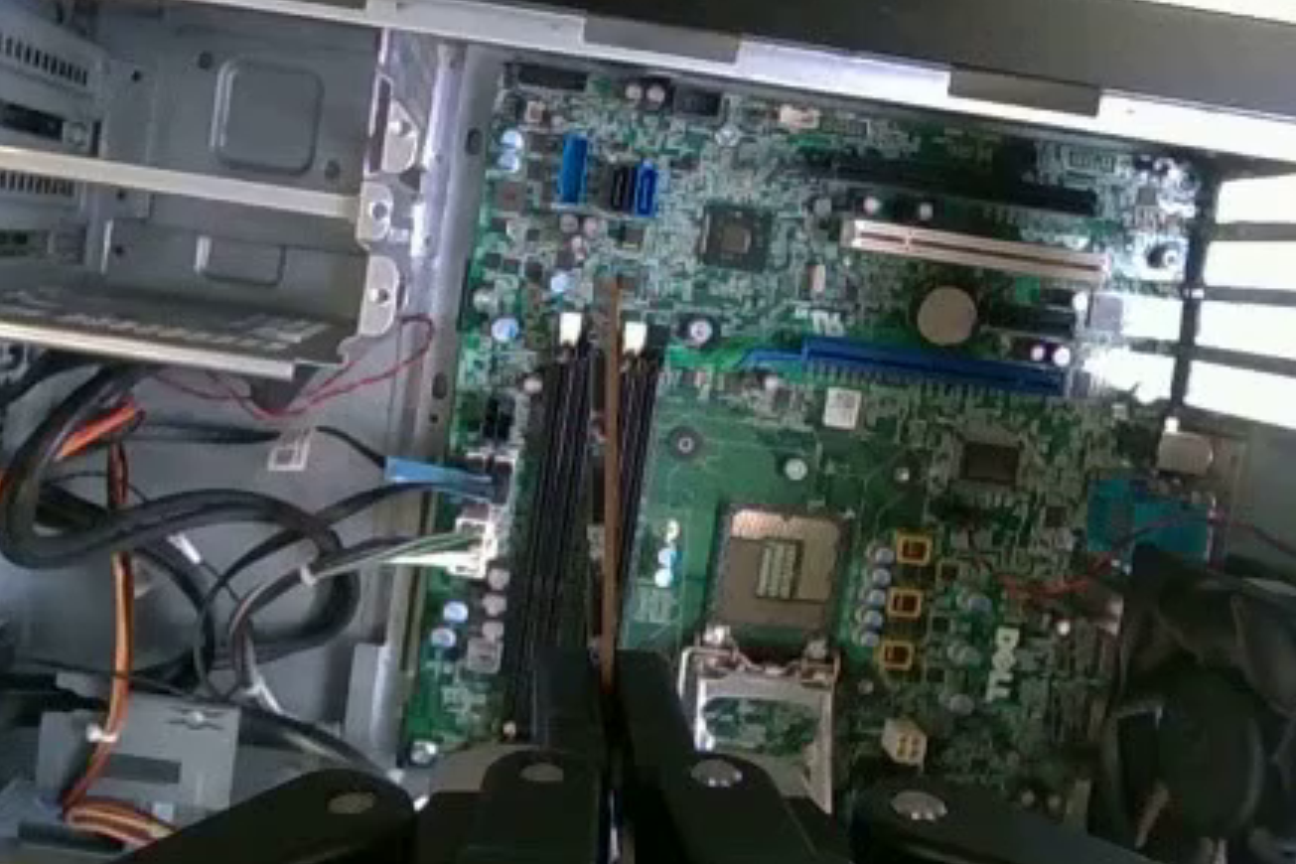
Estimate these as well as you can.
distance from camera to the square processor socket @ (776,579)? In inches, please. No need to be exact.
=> around 16 inches
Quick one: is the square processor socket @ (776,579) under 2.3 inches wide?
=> yes
